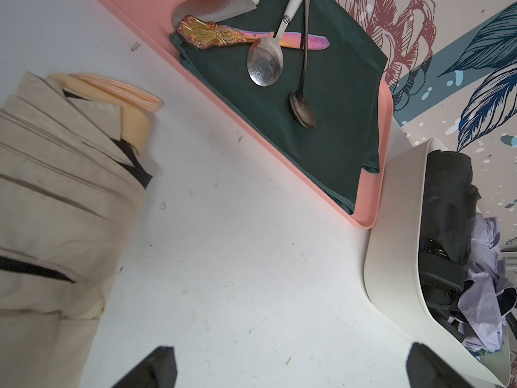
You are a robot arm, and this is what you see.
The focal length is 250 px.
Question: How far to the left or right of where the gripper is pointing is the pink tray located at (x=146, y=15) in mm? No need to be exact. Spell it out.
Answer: Left one hundred fourteen millimetres.

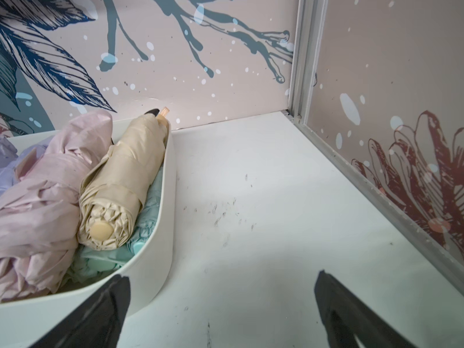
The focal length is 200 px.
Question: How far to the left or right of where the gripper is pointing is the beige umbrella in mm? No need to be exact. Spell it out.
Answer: Left eighty-five millimetres.

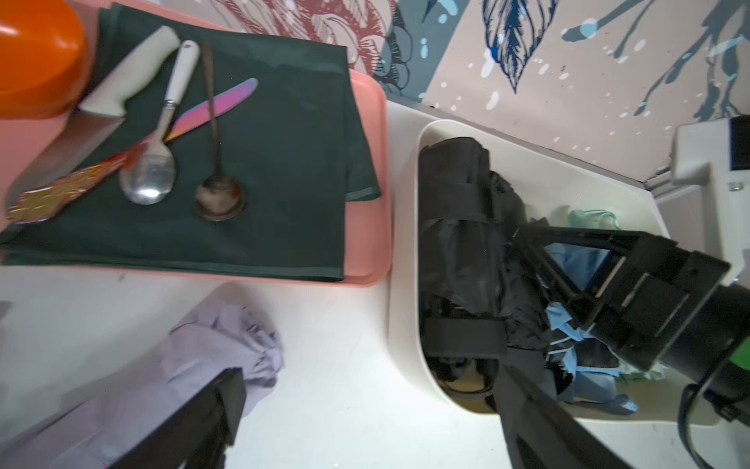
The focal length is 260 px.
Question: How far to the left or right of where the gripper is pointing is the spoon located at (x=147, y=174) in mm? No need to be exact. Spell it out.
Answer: Left one hundred eighty-nine millimetres.

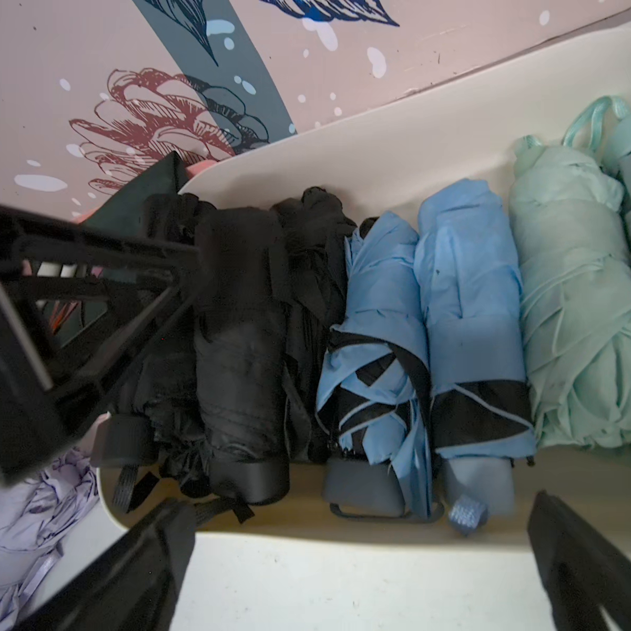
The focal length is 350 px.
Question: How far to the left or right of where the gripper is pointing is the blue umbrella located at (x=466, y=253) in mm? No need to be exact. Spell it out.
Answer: Right fifty-six millimetres.

